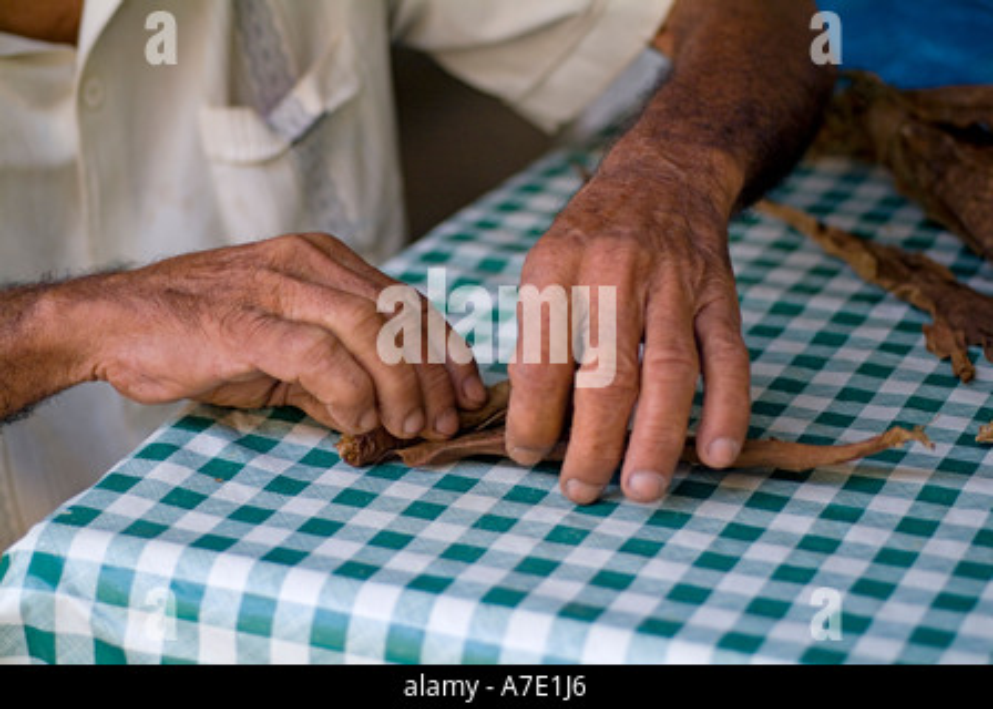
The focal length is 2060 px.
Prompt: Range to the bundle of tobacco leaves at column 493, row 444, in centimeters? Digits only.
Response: 87.8

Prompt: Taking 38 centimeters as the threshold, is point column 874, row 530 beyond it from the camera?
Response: yep

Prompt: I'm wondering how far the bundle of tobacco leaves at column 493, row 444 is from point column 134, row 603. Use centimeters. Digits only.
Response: 16.8

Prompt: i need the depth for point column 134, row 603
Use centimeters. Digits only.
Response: 81.0

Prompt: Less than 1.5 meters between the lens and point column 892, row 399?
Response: yep

